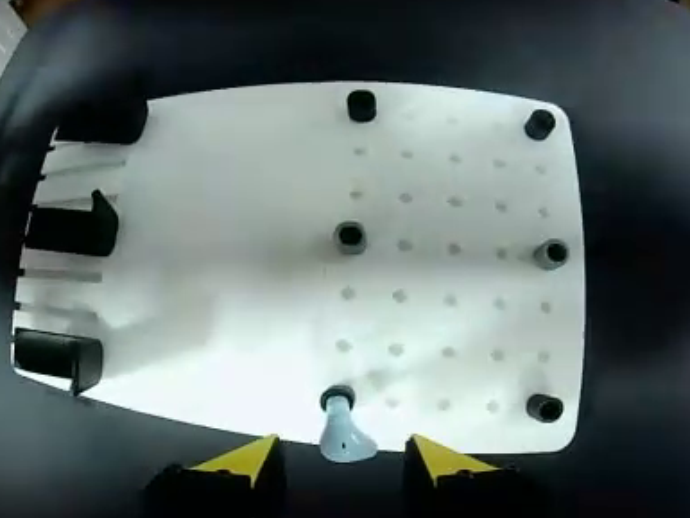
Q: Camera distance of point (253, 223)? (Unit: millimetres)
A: 156 mm
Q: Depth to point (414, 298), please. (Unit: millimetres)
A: 143 mm
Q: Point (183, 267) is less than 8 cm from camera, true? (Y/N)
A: N
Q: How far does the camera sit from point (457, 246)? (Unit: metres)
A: 0.146 m
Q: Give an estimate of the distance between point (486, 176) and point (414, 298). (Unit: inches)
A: 2.4 in
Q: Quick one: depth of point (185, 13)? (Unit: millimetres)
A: 205 mm
